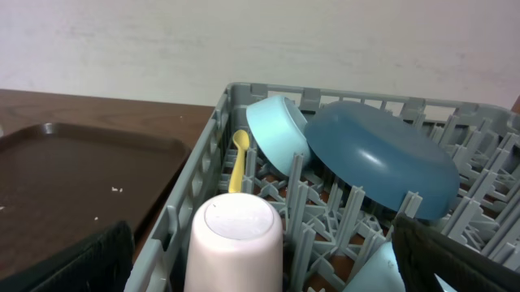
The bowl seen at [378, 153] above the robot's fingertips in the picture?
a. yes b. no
a.
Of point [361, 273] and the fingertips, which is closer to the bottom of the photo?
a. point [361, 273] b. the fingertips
a.
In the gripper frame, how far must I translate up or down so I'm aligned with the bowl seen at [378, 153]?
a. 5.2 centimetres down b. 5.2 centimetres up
a.
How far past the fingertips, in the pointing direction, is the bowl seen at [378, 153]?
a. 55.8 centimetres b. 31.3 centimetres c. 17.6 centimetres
c.
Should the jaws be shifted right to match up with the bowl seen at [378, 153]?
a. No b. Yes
b.
